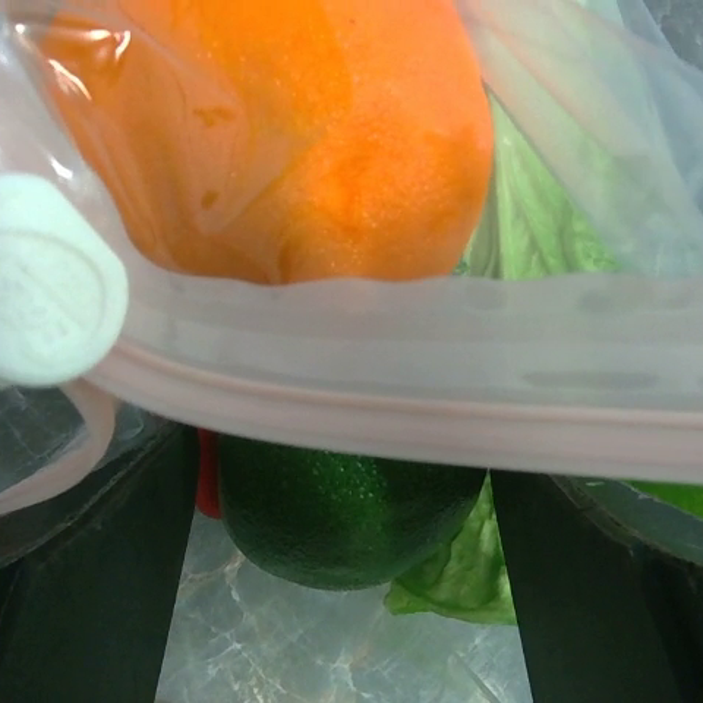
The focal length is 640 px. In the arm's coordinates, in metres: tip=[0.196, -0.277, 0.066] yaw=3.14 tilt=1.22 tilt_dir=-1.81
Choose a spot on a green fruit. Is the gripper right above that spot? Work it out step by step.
Green fruit: pixel (339, 519)
Where the gripper would land: (246, 456)
Offset right in the picture ≈ -0.012 m (measured parallel to the ground, though from here the point appears right of the landing spot)
Offset up in the picture ≈ -0.020 m
Picture right, in the arm's axes = (cos(yaw), sin(yaw)) = (cos(3.14), sin(3.14)) = (-1.000, 0.002)
Picture up, in the arm's axes = (-sin(yaw), cos(yaw)) = (-0.002, -1.000)
Move = offset right × picture right + offset up × picture up = -0.012 × (-1.000, 0.002) + (-0.020) × (-0.002, -1.000) = (0.012, 0.020) m
Goal = tip + move = (0.196, -0.277) + (0.012, 0.020) = (0.208, -0.257) m
Length of the move = √(0.012² + 0.020²) = 0.023 m
Lined up (within 0.02 m)? 0.023 ≥ 0.02, so no
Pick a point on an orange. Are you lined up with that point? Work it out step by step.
Orange: pixel (279, 120)
Where the gripper would land: (246, 456)
Offset right in the picture ≈ -0.037 m (measured parallel to the ground, though from here the point appears right of the landing spot)
Offset up in the picture ≈ 0.046 m
Picture right, in the arm's axes = (cos(yaw), sin(yaw)) = (cos(3.14), sin(3.14)) = (-1.000, 0.002)
Picture up, in the arm's axes = (-sin(yaw), cos(yaw)) = (-0.002, -1.000)
Move = offset right × picture right + offset up × picture up = -0.037 × (-1.000, 0.002) + 0.046 × (-0.002, -1.000) = (0.037, -0.046) m
Goal = tip + move = (0.196, -0.277) + (0.037, -0.046) = (0.233, -0.323) m
Length of the move = √(0.037² + (-0.046)²) = 0.059 m
Lined up (within 0.02 m)? 0.059 ≥ 0.02, so no
